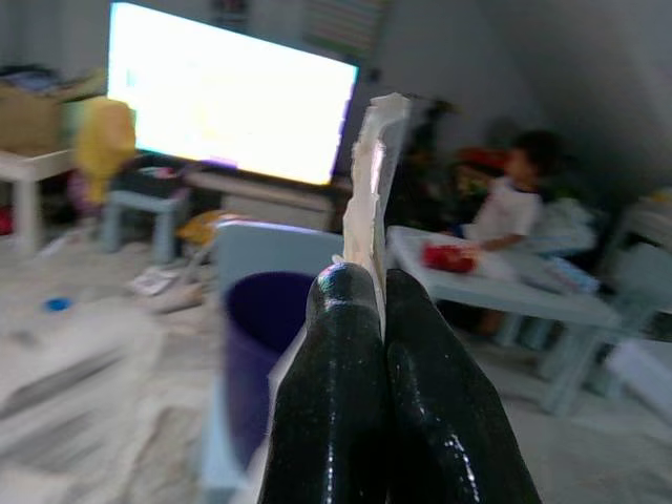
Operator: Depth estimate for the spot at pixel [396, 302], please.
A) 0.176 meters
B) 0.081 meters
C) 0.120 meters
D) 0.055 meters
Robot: B) 0.081 meters
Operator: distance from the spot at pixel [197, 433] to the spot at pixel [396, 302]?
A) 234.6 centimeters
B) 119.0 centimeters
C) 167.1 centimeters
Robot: B) 119.0 centimeters
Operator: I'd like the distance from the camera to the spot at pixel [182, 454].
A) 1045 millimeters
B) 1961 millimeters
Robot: A) 1045 millimeters
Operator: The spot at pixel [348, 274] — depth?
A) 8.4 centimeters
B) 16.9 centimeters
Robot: A) 8.4 centimeters
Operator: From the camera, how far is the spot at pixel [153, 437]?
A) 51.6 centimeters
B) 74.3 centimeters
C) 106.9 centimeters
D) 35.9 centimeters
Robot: C) 106.9 centimeters
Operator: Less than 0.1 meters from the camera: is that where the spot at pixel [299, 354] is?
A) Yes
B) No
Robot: A) Yes
